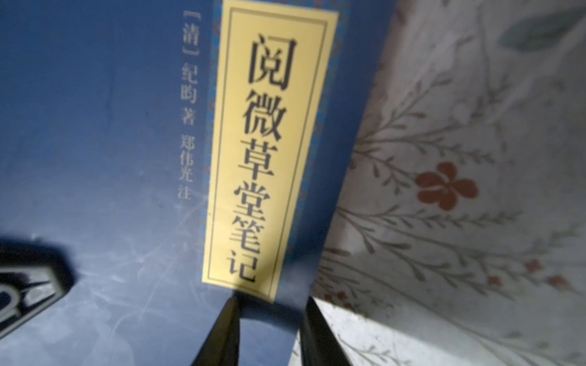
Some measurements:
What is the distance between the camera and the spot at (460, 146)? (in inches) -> It's about 3 inches away.
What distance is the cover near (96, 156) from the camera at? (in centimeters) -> Depth: 7 centimeters.
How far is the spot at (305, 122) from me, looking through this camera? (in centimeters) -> Maybe 6 centimeters.
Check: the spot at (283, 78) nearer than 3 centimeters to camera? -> Nope.
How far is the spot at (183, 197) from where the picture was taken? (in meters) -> 0.08 meters from the camera.
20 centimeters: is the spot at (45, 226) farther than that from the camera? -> Nope.
